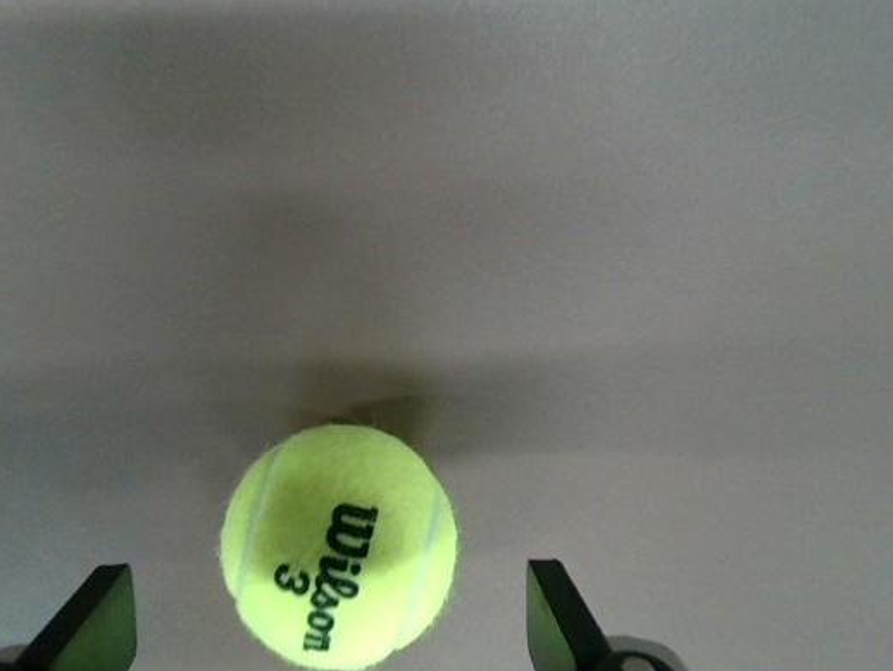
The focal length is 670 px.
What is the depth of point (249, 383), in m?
0.211
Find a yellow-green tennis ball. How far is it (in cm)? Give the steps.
Position in the image: (338, 533)
Opposite edges: (275, 446), (400, 647)
Size in pixels = √((400 − 275)² + (647 − 446)²) = 237 px
Physical size ≈ 6.3 cm
Distance from the camera = focal length × physical size ÷ size in pixels = 670 × 6.3 ÷ 237 = 17.8 cm
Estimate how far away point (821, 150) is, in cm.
17.6
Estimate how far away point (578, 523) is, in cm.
23.5
